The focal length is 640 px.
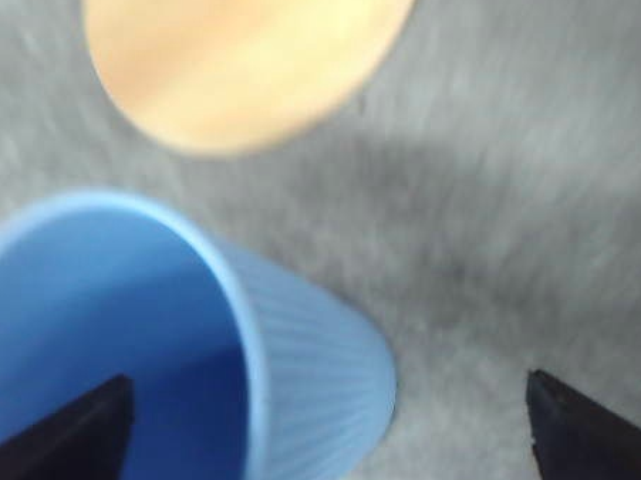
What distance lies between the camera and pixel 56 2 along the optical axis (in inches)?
11.88

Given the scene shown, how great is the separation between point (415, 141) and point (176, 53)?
0.101 m

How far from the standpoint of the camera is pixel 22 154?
29.3 centimetres

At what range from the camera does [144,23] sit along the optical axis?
256 mm

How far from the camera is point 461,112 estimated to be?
209 millimetres

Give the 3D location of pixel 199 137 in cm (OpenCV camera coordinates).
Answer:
(-4.5, -3.9, 24.3)

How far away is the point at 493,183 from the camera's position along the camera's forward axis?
0.201 metres

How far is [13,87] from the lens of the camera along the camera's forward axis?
0.993ft

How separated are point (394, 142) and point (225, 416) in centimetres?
10.6

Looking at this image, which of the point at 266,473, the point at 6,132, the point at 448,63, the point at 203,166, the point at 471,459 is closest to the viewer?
the point at 266,473

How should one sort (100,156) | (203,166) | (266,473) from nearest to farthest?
(266,473)
(203,166)
(100,156)

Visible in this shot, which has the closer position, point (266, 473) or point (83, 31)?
point (266, 473)

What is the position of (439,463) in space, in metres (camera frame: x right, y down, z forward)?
(0.036, 0.067, 0.193)

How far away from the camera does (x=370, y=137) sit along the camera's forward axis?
0.221 m

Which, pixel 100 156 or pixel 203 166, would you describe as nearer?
pixel 203 166

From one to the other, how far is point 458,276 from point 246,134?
0.305 ft

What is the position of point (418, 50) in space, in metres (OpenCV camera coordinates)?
(0.033, -0.065, 0.219)

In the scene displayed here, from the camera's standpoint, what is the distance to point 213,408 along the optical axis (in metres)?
0.205

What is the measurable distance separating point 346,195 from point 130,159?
99mm

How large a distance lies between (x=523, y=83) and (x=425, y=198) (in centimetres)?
4.7

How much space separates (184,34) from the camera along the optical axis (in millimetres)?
247

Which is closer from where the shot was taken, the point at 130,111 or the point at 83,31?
the point at 130,111
